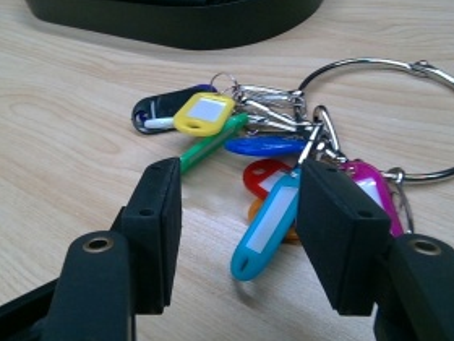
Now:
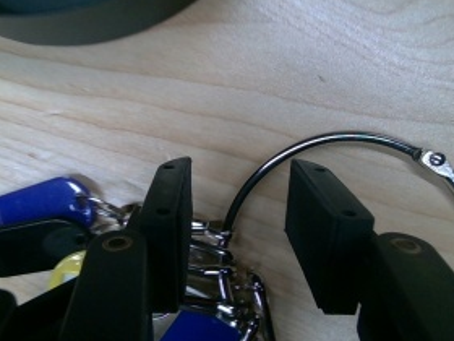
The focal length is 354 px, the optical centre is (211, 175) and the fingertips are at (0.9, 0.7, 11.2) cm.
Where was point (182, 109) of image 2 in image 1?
[272, 65]
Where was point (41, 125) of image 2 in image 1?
[194, 74]
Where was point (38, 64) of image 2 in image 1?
[198, 56]
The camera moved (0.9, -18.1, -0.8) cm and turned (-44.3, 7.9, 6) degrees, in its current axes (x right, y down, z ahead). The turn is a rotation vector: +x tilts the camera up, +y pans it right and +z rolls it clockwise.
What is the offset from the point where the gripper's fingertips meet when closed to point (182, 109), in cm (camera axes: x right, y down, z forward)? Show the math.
Same point in image 1: (272, 65)
Lens distortion: small
With the camera's turn undone = (272, 65) rotated by (44.3, -7.9, -6) degrees = (207, -481)
Parallax in y = -481 - 109 = -590 px
Pixels from centre = -481 - 175 = -656 px
Depth = (focal length · move down - pixels from centre · move ahead) / parallax = (354 · (-18.1) - (-656) · (-0.8)) / (-590) = (-6407.4 - 524.8) / (-590) = -6932.2 / (-590) = 11.7 cm
Right of the camera = (x - centre x) · depth / focal length = (182 - 211) · 11.7 / 354 = -1.0 cm
Down from the camera = (y - centre y) · depth / focal length = (109 - 175) · 11.7 / 354 = -2.2 cm
From the fingertips = (right, down, depth) - fingertips = (-1.0, -2.2, 11.7) - (0.9, 0.7, 11.2) = (-1.9, -2.9, 0.5) cm
Would the fingertips close on that exact spot? no
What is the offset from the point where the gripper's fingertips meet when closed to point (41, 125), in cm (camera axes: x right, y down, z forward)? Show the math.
Same point in image 1: (194, 74)
Lens distortion: small
With the camera's turn undone = (194, 74) rotated by (44.3, -7.9, -6) degrees = (55, -447)
Parallax in y = -447 - 125 = -572 px
Pixels from centre = -447 - 175 = -622 px
Depth = (focal length · move down - pixels from centre · move ahead) / parallax = (354 · (-18.1) - (-622) · (-0.8)) / (-572) = (-6407.4 - 497.6) / (-572) = -6905 / (-572) = 12.1 cm
Right of the camera = (x - centre x) · depth / focal length = (41 - 211) · 12.1 / 354 = -5.8 cm
Down from the camera = (y - centre y) · depth / focal length = (125 - 175) · 12.1 / 354 = -1.7 cm
From the fingertips = (right, down, depth) - fingertips = (-5.8, -1.7, 12.1) - (0.9, 0.7, 11.2) = (-6.7, -2.4, 0.9) cm
Would the fingertips close on that exact spot? no
